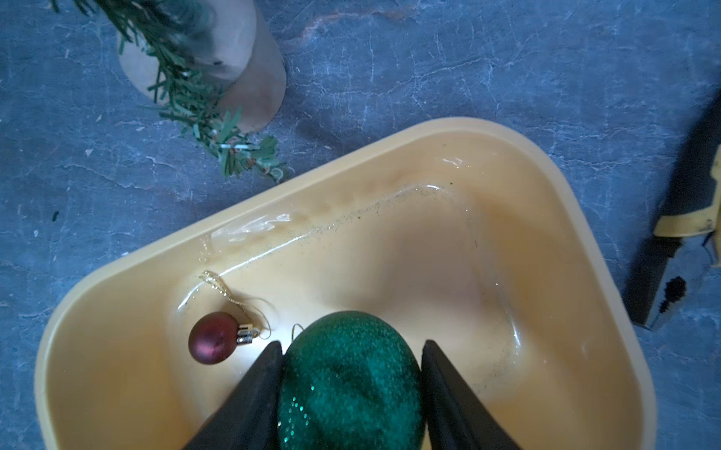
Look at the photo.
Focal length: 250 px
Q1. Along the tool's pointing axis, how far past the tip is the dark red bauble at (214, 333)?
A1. ~1.7 inches.

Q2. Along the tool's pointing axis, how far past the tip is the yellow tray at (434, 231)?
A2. ~3.3 inches.

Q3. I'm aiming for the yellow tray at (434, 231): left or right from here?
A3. Right.

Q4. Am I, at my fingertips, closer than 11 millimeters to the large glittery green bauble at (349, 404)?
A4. No.

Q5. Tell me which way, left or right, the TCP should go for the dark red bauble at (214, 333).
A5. Left.

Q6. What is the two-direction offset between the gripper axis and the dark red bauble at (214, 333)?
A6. Left: 3.4 inches, then down: 1.4 inches.

